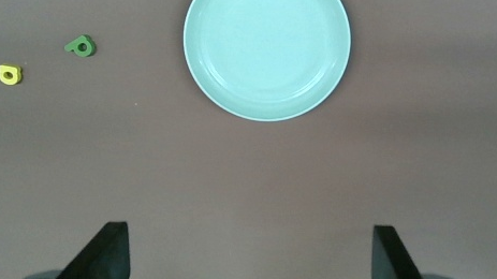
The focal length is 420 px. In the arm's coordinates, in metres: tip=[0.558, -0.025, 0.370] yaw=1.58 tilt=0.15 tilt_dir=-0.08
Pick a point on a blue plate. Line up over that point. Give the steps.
Blue plate: pixel (268, 32)
Spot straight below the gripper: (273, 53)
Offset right in the picture ≈ -0.005 m
Offset up in the picture ≈ 0.026 m
Picture right, in the arm's axes = (cos(yaw), sin(yaw)) = (cos(1.58), sin(1.58)) = (-0.009, 1.000)
Picture up, in the arm's axes = (-sin(yaw), cos(yaw)) = (-1.000, -0.009)
Move = offset right × picture right + offset up × picture up = -0.005 × (-0.009, 1.000) + 0.026 × (-1.000, -0.009) = (-0.026, -0.005) m
Goal = tip + move = (0.558, -0.025) + (-0.026, -0.005) = (0.532, -0.030) m
Length of the move = √((-0.026)² + (-0.005)²) = 0.026 m
Lined up already (within 0.02 m)? 0.026 ≥ 0.02, so no
